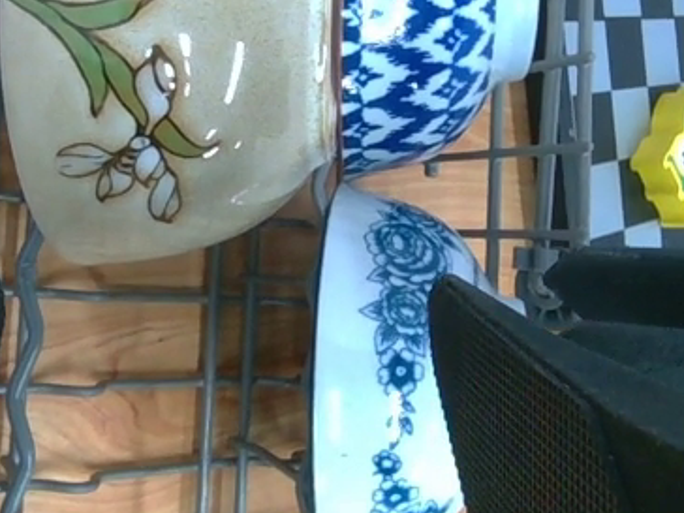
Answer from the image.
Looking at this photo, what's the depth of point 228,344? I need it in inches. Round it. 12in
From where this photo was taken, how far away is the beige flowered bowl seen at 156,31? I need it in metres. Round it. 0.15m
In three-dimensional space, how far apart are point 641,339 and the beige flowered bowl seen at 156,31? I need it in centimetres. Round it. 11cm
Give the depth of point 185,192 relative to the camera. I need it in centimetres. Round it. 17cm
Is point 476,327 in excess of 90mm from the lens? Yes
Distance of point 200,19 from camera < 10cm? No
